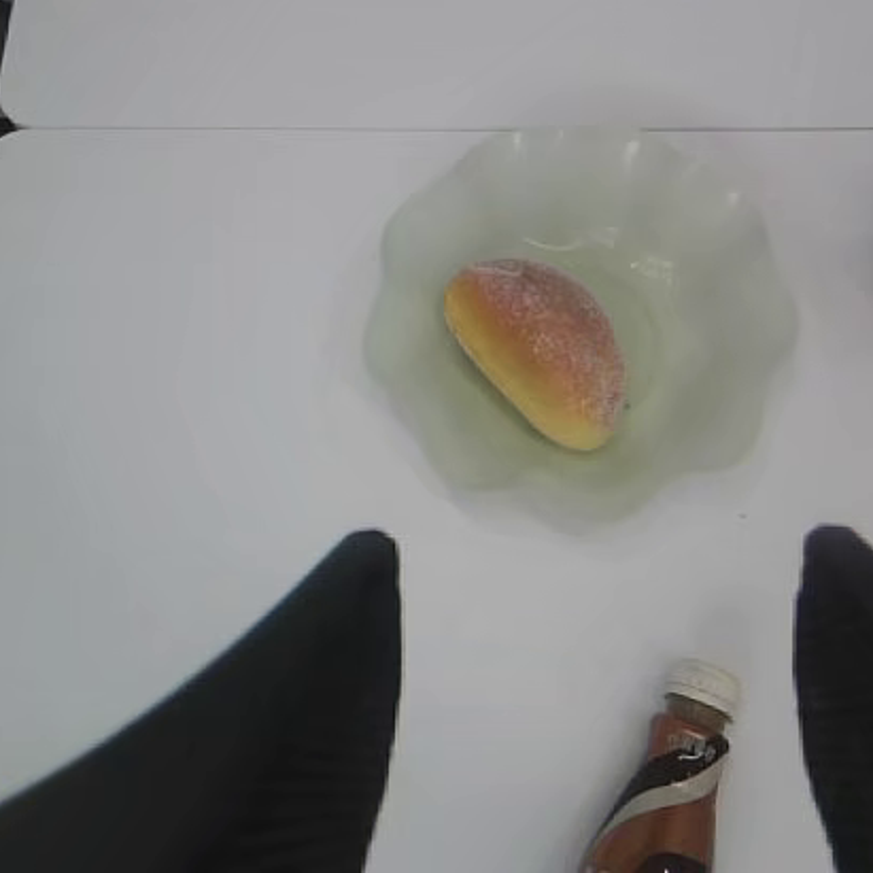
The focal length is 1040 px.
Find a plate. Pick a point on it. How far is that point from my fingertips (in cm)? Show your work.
Where the fingertips would meet: at (601, 604), depth ≈ 12.0 cm
Plate: at (614, 209), depth ≈ 58.9 cm
Ahead = object depth - fingertip depth = 58.9 - 12.0 = 46.9 cm
Right of the fingertips ≈ 1.7 cm
Down from the fingertips ≈ -9.9 cm
Distance = sqrt(ahead^2 + right^2 + down^2) = sqrt(46.9^2 + 1.7^2 + (-9.9)^2) = 48.0 cm
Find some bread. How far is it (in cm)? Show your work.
Location: (529, 326)
Edge pixels: (467, 265), (617, 415)
Size in the image = sqrt((617 - 467)^2 + (415 - 265)^2) = 212 px
Physical size ≈ 11.0 cm
Depth = focal length * physical size / size in the image = 1040 * 11.0 / 212 = 54.0 cm
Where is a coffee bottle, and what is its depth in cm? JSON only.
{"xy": [657, 829], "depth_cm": 44.3}
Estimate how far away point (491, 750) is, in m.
0.50
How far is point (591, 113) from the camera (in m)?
0.64
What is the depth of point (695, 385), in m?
0.56
